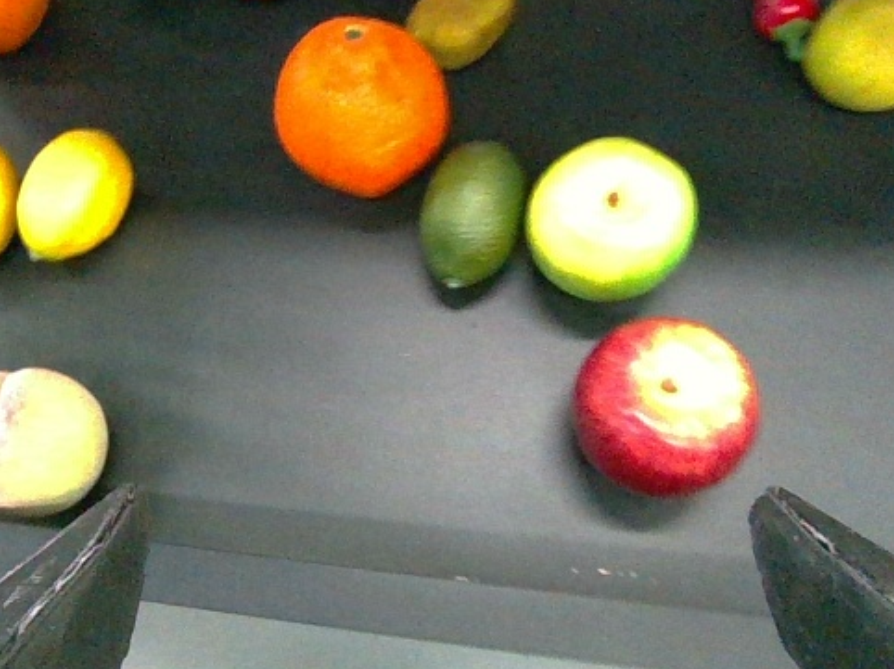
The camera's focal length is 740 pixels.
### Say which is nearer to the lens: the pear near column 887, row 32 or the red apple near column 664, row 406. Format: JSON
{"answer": "red apple"}

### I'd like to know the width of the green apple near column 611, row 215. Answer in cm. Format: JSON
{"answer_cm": 8.8}

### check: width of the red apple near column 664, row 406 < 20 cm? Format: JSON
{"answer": true}

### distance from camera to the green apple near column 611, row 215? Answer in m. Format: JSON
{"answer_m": 0.368}

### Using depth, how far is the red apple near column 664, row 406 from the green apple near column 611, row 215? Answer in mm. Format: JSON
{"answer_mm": 102}

